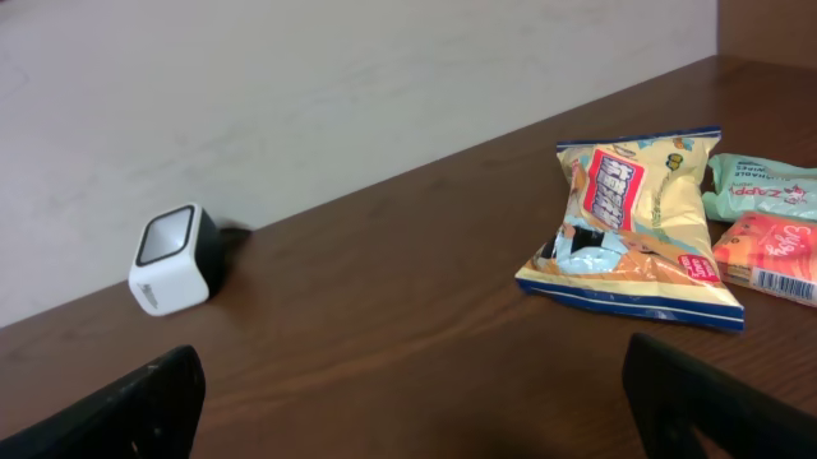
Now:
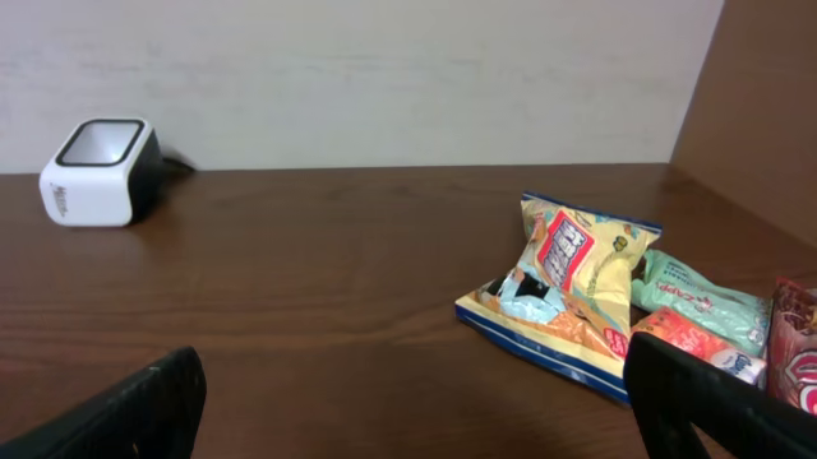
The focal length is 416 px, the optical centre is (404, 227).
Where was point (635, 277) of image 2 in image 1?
[704, 190]
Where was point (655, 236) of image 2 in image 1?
[715, 139]
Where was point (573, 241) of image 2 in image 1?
[621, 176]
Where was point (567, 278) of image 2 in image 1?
[625, 216]
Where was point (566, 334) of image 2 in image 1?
[636, 275]
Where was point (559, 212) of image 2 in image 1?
[596, 151]
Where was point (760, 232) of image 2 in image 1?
out of view
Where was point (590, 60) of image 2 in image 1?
out of view
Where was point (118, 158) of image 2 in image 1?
[182, 244]
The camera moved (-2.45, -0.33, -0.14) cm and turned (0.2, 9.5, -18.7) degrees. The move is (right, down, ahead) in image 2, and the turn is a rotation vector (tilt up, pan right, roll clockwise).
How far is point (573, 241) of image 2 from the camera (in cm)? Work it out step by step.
Same point in image 1: (621, 176)
Lens distortion: small
Without the rotation = (621, 176) rotated by (-0.2, -9.5, 18.7) degrees = (545, 238)
Parallax in x = 545 - 573 = -28 px
Pixels from centre = 545 - 404 = 141 px
Depth = (focal length * move right - pixels from centre * move ahead) / parallax = (416 * (-2.45) - 141 * (-0.14)) / (-28) = (-1019.2 - (-19.74)) / (-28) = -999.46 / (-28) = 35.7 cm
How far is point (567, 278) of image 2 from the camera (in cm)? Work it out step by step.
Same point in image 1: (625, 216)
Lens distortion: small
Without the rotation = (625, 216) rotated by (-0.2, -9.5, 18.7) degrees = (537, 274)
Parallax in x = 537 - 567 = -30 px
Pixels from centre = 537 - 404 = 133 px
Depth = (focal length * move right - pixels from centre * move ahead) / parallax = (416 * (-2.45) - 133 * (-0.14)) / (-30) = (-1019.2 - (-18.62)) / (-30) = -1000.58 / (-30) = 33.4 cm
